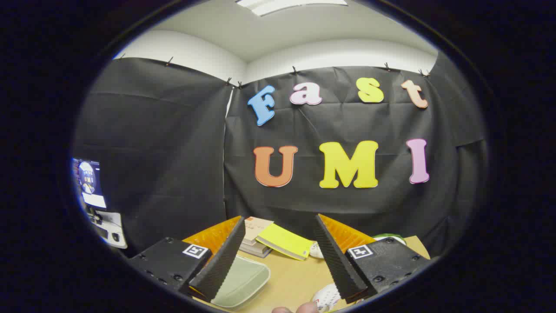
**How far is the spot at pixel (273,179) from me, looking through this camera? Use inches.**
35.2 inches

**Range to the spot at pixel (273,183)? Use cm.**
89.1 centimeters

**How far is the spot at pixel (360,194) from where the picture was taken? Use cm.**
65.4 centimeters

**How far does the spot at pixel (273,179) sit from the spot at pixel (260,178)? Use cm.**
9.3 centimeters

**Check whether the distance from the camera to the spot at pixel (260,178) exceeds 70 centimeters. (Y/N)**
Y

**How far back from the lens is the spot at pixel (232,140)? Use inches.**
40.9 inches

